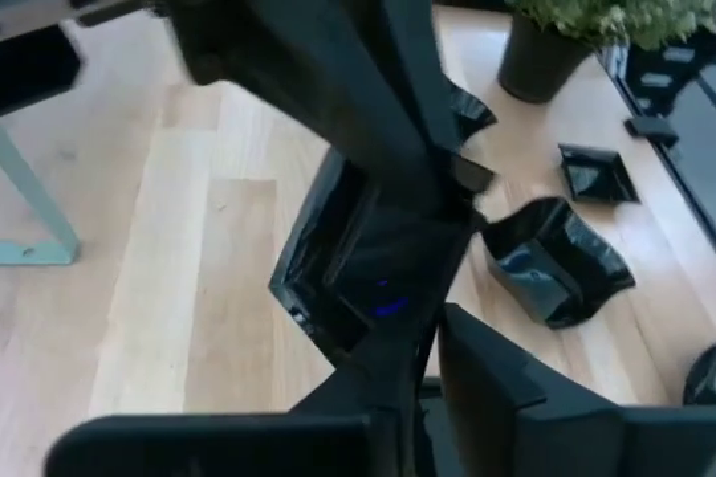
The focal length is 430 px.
tool-frame planar gripper move to the plate at <349, 265> (m; count right and up as positive): (-0.018, +0.010)
camera range to the plate at <349, 265> (m): 0.115
